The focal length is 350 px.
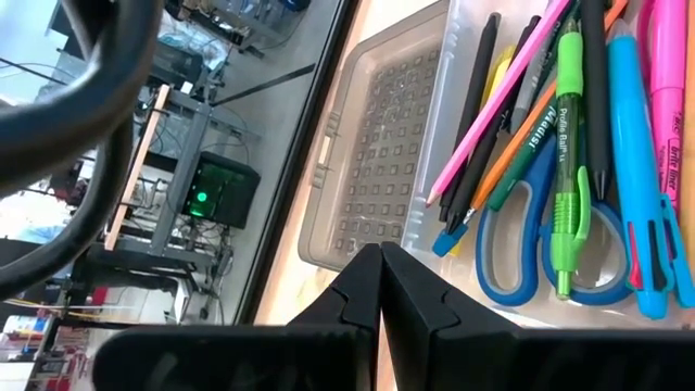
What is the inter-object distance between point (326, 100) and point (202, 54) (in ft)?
13.08

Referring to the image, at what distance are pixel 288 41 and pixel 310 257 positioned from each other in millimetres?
3314

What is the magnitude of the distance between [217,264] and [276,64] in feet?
6.28

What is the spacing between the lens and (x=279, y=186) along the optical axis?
1.417ft

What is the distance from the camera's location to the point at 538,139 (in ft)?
0.59

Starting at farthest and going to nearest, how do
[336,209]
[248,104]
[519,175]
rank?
[248,104], [336,209], [519,175]

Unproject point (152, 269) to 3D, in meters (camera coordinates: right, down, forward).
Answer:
(-1.704, 0.608, 3.017)

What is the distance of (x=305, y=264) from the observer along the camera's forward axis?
365 millimetres

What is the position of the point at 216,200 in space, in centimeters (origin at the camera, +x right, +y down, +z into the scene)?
(-102.7, 0.7, 270.8)

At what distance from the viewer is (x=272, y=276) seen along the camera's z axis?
415mm

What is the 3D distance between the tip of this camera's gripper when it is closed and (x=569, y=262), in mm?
97

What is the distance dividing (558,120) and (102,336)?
3.79m

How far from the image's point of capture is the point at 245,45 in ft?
11.66

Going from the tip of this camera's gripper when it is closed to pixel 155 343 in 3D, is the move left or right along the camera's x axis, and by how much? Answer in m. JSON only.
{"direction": "left", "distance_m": 0.029}

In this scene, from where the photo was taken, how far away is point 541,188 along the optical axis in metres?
0.18

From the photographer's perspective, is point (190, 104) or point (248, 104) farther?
point (248, 104)

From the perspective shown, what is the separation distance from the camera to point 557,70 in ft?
0.58

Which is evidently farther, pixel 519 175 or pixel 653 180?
pixel 519 175

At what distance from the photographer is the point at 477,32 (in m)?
0.24

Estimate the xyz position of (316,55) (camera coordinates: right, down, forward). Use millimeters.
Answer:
(-250, -1076, 2631)

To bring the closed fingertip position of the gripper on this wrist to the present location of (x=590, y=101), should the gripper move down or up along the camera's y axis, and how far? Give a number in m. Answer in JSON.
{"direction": "up", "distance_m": 0.065}

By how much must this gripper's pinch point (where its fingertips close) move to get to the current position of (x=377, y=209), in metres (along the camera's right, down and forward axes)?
(0.013, -0.011, 0.183)

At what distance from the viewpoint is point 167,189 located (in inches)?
107.31

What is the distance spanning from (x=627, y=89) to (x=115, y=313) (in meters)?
3.78

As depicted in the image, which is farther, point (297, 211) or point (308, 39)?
point (308, 39)

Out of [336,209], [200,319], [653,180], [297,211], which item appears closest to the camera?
[653,180]

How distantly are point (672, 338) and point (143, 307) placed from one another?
3875mm
